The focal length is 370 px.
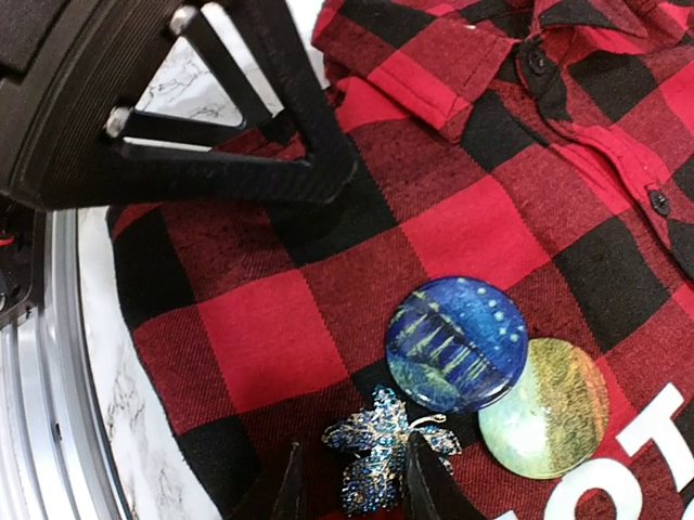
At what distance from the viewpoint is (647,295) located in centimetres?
10.0

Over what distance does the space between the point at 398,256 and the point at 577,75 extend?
13.0 cm

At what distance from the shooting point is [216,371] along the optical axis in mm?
100

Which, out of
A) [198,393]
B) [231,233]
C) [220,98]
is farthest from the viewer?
[220,98]

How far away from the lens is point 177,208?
0.391 ft

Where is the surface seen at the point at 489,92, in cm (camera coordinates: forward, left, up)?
(13.5, -5.8, 6.9)

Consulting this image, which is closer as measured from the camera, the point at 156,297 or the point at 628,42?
the point at 156,297

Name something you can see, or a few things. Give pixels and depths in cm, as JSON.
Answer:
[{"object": "sparkly blue brooch", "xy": [382, 446], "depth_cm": 9.4}, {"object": "blue round badge", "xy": [455, 342], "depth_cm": 10.4}]

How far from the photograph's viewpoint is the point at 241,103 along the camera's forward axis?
14.0cm

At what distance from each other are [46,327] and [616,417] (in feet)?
0.84

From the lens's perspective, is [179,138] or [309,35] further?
[309,35]

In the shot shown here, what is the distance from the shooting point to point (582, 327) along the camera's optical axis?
0.337ft

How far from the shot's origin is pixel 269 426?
0.09m

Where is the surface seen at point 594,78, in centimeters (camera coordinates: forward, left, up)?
(13.7, -11.9, 8.7)

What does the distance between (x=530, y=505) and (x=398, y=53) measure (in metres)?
0.17

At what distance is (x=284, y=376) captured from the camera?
0.10m

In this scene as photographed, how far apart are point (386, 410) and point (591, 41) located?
0.20 metres

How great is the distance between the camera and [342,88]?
0.464 feet
